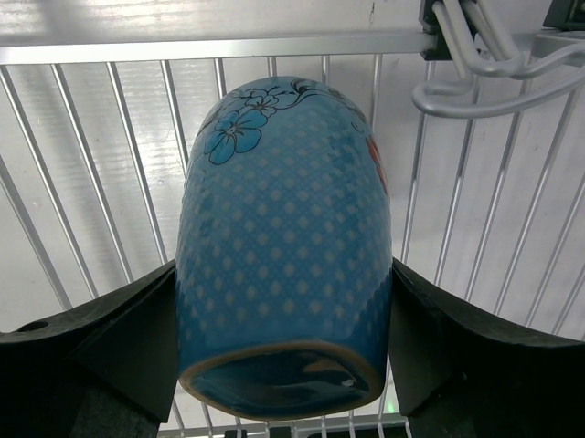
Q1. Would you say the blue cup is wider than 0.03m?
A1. Yep

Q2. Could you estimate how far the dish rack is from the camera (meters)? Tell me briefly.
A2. Looks like 0.244m.

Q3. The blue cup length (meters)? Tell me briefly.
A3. 0.120m or so.

